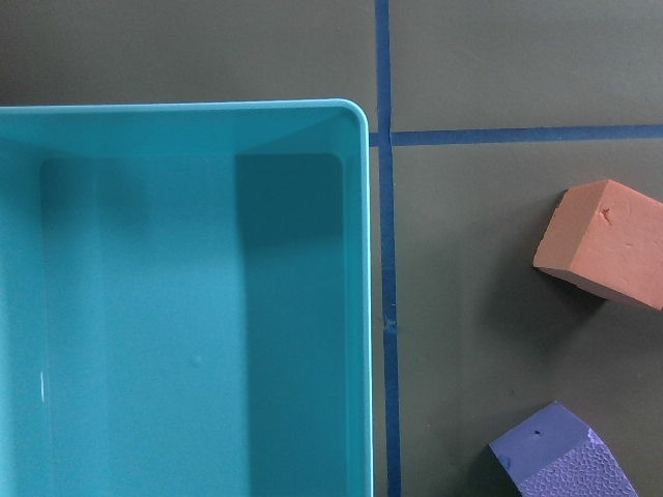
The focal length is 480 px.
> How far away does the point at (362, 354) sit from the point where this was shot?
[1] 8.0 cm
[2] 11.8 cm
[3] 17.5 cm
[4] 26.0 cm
[4] 26.0 cm
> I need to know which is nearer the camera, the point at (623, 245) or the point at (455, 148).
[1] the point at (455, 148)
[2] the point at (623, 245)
[2] the point at (623, 245)
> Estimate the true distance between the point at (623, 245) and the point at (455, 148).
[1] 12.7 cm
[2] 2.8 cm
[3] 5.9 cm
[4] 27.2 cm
[1] 12.7 cm
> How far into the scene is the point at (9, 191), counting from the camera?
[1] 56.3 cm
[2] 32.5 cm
[2] 32.5 cm
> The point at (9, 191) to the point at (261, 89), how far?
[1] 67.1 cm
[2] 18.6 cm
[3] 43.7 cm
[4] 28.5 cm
[2] 18.6 cm
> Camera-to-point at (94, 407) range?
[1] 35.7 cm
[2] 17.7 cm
[1] 35.7 cm
